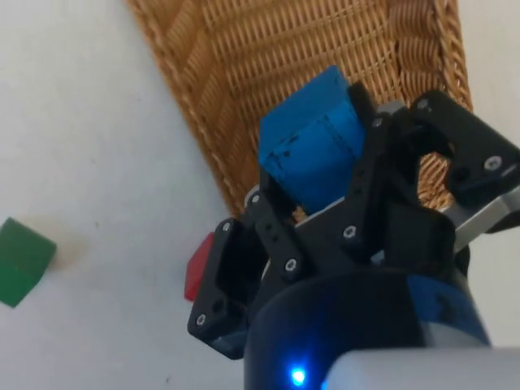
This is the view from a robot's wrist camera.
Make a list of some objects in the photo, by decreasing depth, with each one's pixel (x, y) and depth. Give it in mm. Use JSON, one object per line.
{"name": "red cube", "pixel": [197, 264], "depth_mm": 473}
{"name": "green cube", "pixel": [25, 254], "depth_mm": 448}
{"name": "brown wicker basket", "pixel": [226, 63], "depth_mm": 370}

